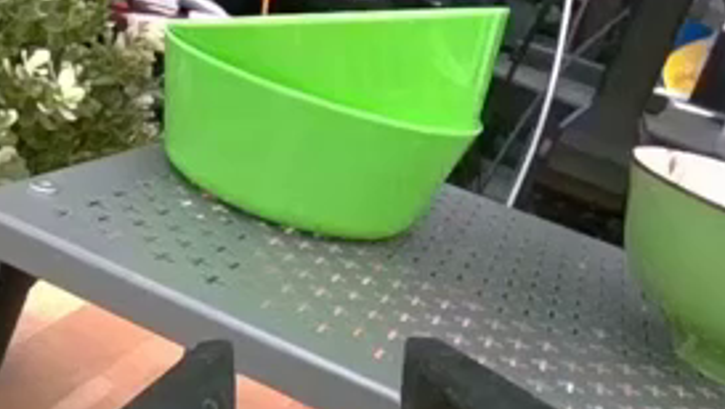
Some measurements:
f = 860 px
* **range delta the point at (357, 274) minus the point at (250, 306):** 45 millimeters.
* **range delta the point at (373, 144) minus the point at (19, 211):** 41 millimeters.
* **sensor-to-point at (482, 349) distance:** 246 millimeters.
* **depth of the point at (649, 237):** 283 millimeters.
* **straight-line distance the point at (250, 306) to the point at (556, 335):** 103 millimeters.
